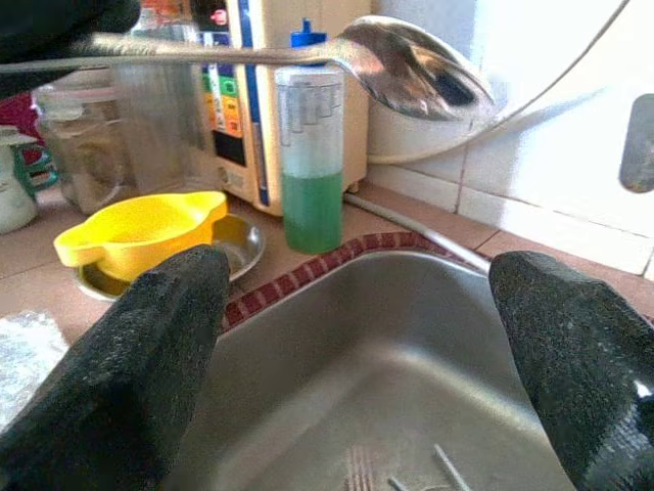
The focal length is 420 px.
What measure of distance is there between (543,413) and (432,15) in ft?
1.445

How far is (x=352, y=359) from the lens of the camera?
0.463 meters

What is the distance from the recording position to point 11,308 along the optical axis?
0.348m

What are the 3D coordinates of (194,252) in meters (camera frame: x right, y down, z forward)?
(-0.030, 0.003, 0.094)

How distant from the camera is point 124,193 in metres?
0.482

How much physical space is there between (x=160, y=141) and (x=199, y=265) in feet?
1.390

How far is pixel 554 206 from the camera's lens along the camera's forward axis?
1.319 feet

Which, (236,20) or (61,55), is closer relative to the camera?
(61,55)

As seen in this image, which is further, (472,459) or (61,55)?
(472,459)

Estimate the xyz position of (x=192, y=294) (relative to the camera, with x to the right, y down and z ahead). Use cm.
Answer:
(-2.6, 1.0, 7.8)

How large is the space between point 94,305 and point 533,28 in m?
0.453

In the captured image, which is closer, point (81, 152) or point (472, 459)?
point (472, 459)

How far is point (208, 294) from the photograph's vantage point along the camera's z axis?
87 mm

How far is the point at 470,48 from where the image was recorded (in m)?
0.408

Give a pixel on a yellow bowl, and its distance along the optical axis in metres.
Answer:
[143, 230], 0.395 metres

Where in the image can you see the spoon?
[409, 73]

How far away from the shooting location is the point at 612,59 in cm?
32.9

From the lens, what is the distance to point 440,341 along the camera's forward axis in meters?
0.444

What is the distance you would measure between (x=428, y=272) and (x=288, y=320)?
0.501ft
